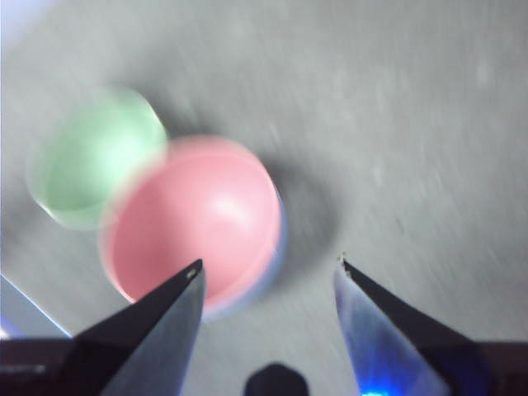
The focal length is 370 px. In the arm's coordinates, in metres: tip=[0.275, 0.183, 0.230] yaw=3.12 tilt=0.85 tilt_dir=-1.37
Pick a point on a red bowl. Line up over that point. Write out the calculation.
Red bowl: pixel (198, 219)
Where the gripper would land: (326, 333)
Offset right in the image ≈ -0.126 m
Offset up in the image ≈ 0.111 m
Image right, in the arm's axes = (cos(yaw), sin(yaw)) = (cos(3.12), sin(3.12)) = (-1.000, 0.022)
Image up, in the arm's axes = (-sin(yaw), cos(yaw)) = (-0.022, -1.000)
Move = offset right * image right + offset up * image up = -0.126 * (-1.000, 0.022) + 0.111 * (-0.022, -1.000) = (0.124, -0.114) m
Goal = tip + move = (0.275, 0.183) + (0.124, -0.114) = (0.399, 0.069) m
Length of the move = sqrt(0.124^2 + (-0.114)^2) = 0.168 m
Lined up before the move (within 0.02 m)? 0.168 >= 0.02, so no
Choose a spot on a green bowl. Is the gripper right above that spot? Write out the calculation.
Green bowl: pixel (95, 157)
Where the gripper would land: (326, 333)
Offset right in the image ≈ -0.266 m
Offset up in the image ≈ 0.202 m
Image right, in the arm's axes = (cos(yaw), sin(yaw)) = (cos(3.12), sin(3.12)) = (-1.000, 0.022)
Image up, in the arm's axes = (-sin(yaw), cos(yaw)) = (-0.022, -1.000)
Move = offset right * image right + offset up * image up = -0.266 * (-1.000, 0.022) + 0.202 * (-0.022, -1.000) = (0.262, -0.208) m
Goal = tip + move = (0.275, 0.183) + (0.262, -0.208) = (0.537, -0.025) m
Length of the move = sqrt(0.262^2 + (-0.208)^2) = 0.335 m
Lined up (within 0.02 m)? 0.335 >= 0.02, so no
